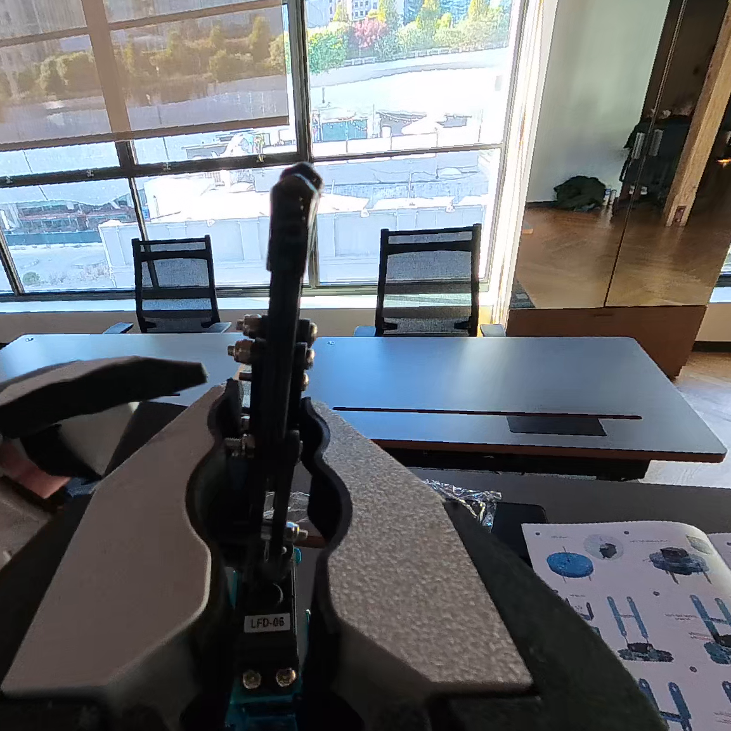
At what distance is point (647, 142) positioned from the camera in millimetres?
2749

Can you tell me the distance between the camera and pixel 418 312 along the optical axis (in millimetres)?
2545

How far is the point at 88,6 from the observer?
10.155 feet

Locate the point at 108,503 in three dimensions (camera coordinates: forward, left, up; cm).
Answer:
(8.4, 4.7, -2.5)

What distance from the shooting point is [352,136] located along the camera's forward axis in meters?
3.390

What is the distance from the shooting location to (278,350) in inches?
4.19

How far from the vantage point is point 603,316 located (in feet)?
10.150

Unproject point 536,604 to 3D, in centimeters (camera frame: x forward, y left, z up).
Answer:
(7.5, -2.4, -3.5)

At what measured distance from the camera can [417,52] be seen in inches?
126.13

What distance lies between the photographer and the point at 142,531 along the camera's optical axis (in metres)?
0.078

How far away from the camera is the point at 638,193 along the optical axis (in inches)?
112.00
